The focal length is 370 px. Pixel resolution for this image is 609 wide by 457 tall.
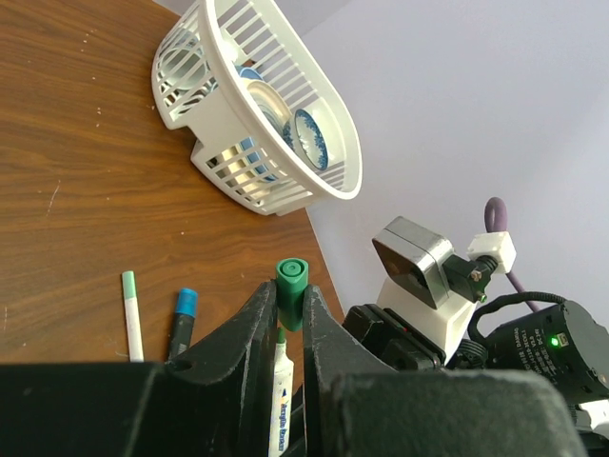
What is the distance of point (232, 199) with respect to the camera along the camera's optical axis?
62.0 centimetres

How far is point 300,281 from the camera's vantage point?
0.134 meters

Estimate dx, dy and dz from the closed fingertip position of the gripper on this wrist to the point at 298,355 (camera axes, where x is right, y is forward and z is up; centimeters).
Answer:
(-1.2, 46.8, -18.1)

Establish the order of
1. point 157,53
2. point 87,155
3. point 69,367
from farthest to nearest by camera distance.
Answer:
point 157,53 → point 87,155 → point 69,367

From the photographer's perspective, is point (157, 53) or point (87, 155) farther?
point (157, 53)

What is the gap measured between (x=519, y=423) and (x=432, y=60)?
2.744 feet

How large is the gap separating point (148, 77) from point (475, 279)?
1.821ft

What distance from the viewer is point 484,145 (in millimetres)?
709

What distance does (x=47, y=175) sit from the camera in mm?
376

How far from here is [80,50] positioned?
466mm

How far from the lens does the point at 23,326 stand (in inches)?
12.40

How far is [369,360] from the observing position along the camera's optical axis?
79 mm

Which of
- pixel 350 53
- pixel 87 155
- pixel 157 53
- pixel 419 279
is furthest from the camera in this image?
pixel 350 53

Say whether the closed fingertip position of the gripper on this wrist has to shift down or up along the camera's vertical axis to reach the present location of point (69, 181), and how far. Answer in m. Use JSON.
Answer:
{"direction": "up", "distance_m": 0.079}

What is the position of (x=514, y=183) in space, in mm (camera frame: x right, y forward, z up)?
(379, 686, 90)

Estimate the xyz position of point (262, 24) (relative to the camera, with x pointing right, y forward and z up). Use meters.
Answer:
(-0.089, 0.677, 0.381)

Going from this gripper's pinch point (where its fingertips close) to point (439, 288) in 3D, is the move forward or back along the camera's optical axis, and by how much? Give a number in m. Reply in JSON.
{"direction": "forward", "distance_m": 0.049}

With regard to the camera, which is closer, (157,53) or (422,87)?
(157,53)

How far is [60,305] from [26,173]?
13.4 cm

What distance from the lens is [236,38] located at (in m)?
0.694

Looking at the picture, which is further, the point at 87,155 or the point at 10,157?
the point at 87,155

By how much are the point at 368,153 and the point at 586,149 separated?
1.306ft

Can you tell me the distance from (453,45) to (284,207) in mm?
469

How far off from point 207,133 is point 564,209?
0.612m

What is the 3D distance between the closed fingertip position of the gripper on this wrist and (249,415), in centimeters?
7.5

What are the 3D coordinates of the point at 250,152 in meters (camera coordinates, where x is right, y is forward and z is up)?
(-0.084, 0.517, 0.110)

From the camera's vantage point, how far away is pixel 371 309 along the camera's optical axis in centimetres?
22.7
